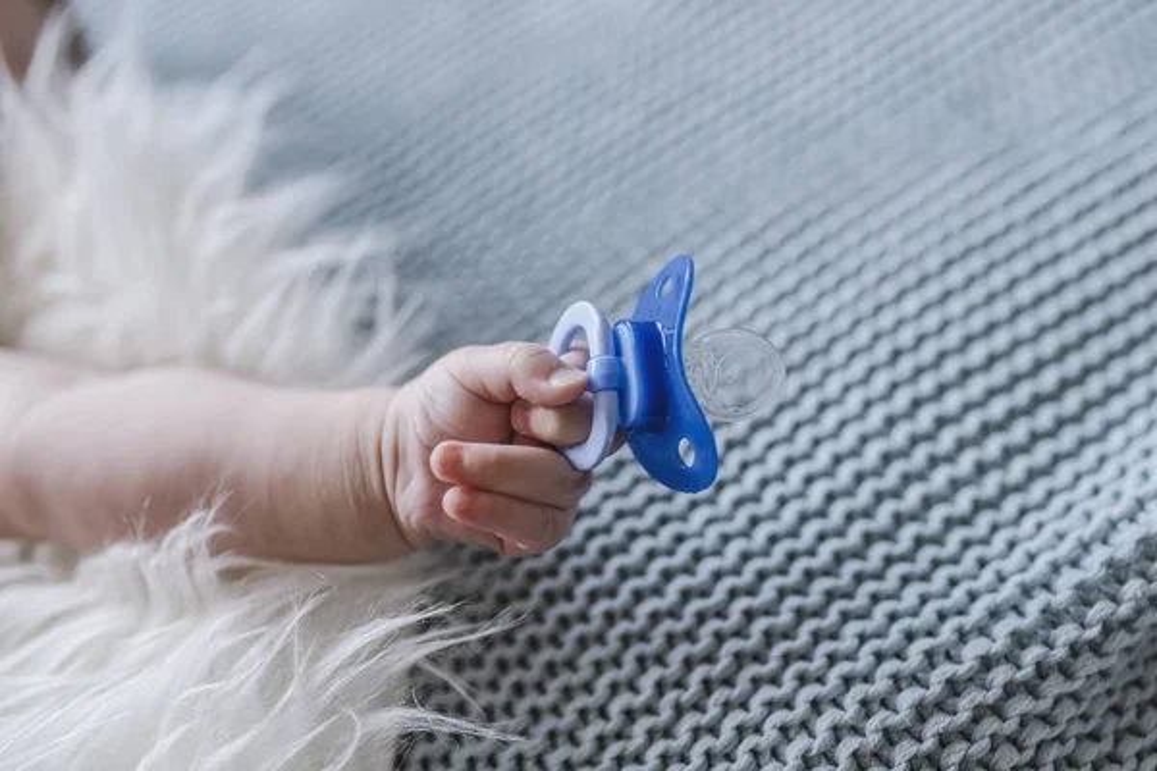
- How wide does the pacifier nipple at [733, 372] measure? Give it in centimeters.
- 1.7cm
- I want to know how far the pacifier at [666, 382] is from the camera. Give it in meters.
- 0.289m
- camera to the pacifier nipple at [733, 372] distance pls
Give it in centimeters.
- 29.7cm
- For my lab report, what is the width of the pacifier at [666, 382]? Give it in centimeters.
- 3.7cm
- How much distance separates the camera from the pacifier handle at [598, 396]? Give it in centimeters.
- 29.6cm
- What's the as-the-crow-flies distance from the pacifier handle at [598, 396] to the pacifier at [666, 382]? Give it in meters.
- 0.014m
